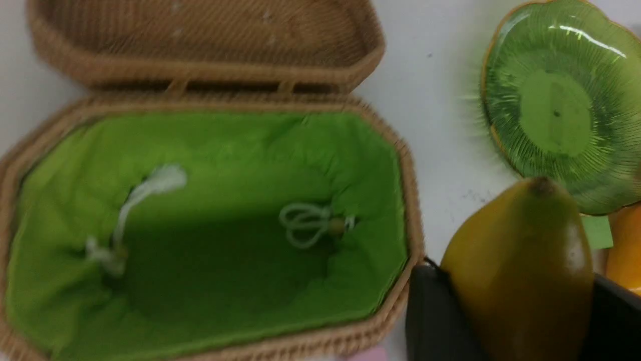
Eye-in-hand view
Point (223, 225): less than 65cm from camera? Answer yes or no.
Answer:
Yes.
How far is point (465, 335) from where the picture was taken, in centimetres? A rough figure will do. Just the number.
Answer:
8
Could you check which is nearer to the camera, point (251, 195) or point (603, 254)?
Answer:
point (251, 195)
